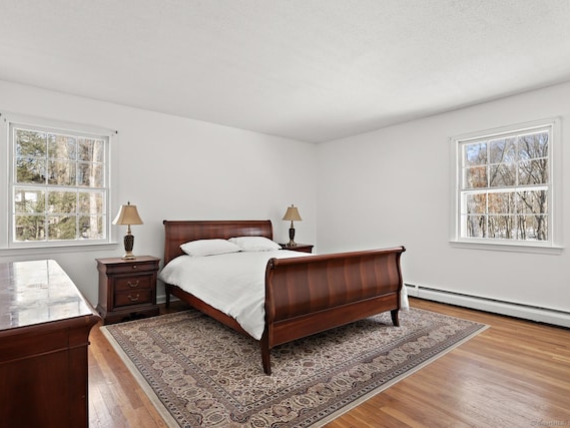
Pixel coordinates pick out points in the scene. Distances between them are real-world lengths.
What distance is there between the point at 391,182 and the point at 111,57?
3861mm

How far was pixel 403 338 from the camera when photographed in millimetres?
3013

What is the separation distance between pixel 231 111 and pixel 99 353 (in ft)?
9.99

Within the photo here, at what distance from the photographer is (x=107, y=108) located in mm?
3865

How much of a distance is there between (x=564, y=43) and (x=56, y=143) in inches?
194

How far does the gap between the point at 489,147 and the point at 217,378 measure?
395 cm

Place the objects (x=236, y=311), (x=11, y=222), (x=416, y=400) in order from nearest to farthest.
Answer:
(x=416, y=400) → (x=236, y=311) → (x=11, y=222)

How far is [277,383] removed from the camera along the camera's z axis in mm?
2171

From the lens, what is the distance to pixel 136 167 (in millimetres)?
4047

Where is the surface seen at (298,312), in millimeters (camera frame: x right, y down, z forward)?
(97, 747, 2485)

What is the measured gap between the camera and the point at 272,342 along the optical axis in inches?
92.0

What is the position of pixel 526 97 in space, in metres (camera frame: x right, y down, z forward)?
(2.64, -1.27, 3.64)

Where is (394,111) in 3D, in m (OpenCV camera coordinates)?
(1.40, -1.32, 4.24)

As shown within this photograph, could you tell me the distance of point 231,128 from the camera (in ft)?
16.3

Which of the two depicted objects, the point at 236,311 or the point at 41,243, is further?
the point at 41,243

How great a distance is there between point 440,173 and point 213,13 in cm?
345

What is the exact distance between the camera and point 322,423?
5.81 feet

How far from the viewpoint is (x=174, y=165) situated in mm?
4357

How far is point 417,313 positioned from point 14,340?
3797 mm

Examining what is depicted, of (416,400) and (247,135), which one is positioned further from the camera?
(247,135)

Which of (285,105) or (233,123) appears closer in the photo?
(285,105)

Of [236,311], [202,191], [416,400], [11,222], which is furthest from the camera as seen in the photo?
[202,191]

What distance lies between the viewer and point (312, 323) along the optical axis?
260cm
